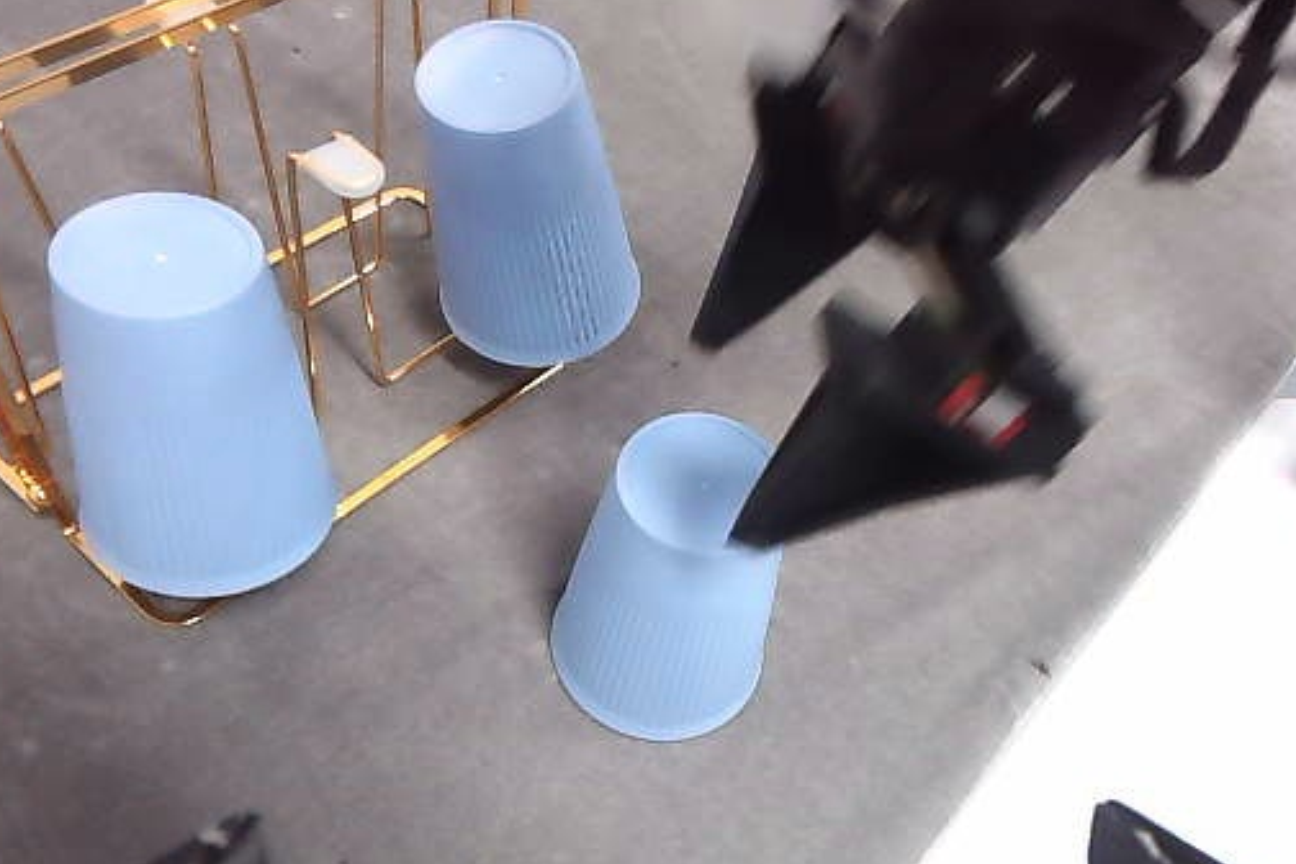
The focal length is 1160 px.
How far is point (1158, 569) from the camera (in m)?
0.52
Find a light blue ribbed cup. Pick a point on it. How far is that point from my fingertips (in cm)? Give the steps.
Where the fingertips would meet: at (689, 841), depth: about 12.3 cm
Light blue ribbed cup: at (207, 484), depth: about 35.7 cm
Forward = object depth - fingertip depth = 35.7 - 12.3 = 23.4 cm
Right of the fingertips: about -14.5 cm
Down from the fingertips: about -5.3 cm
Straight-line distance = sqrt(forward^2 + right^2 + down^2) = sqrt(23.4^2 + (-14.5)^2 + (-5.3)^2) = 28.0 cm
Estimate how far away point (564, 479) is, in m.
0.50
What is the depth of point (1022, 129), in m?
0.26
